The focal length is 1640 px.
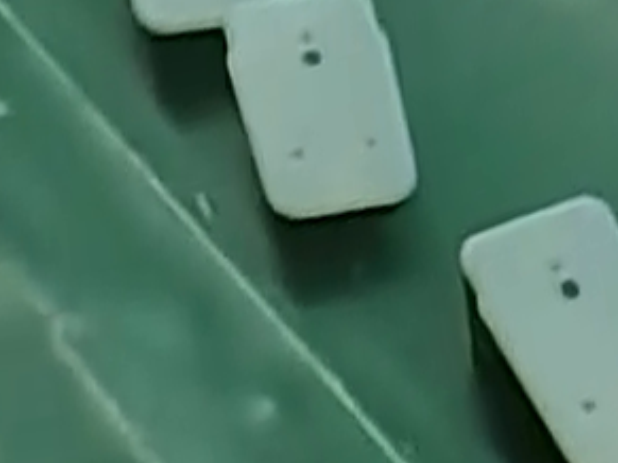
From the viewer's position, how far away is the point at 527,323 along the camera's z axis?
38.4 cm

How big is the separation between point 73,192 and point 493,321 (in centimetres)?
12.9

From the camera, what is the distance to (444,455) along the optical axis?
0.426m

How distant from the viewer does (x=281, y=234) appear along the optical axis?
17.33 inches

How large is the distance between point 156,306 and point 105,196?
0.037m

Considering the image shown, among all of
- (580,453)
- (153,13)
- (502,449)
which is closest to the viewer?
(580,453)

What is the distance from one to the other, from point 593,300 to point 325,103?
0.094 metres

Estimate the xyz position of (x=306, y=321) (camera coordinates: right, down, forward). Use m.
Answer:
(-0.001, 0.024, 0.443)

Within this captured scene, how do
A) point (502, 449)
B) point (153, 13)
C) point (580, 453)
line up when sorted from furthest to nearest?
point (153, 13) → point (502, 449) → point (580, 453)

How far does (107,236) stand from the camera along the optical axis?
1.480 feet

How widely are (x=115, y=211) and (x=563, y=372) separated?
0.138 meters

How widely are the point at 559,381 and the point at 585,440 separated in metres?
0.015

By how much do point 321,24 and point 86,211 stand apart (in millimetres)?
82

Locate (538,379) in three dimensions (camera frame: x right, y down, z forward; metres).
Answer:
(0.053, 0.034, 0.379)

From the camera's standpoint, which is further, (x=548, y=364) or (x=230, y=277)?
(x=230, y=277)

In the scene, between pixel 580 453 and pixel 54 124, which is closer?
pixel 580 453

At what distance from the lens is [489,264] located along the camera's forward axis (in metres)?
0.386

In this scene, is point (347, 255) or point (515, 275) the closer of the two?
point (515, 275)

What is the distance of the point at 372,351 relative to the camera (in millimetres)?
436

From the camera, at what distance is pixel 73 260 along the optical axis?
45.7 centimetres

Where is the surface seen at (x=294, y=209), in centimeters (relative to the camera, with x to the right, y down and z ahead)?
(-0.4, -0.6, 43.0)

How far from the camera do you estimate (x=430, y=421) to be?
1.407 feet

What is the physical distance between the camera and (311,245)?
439 mm
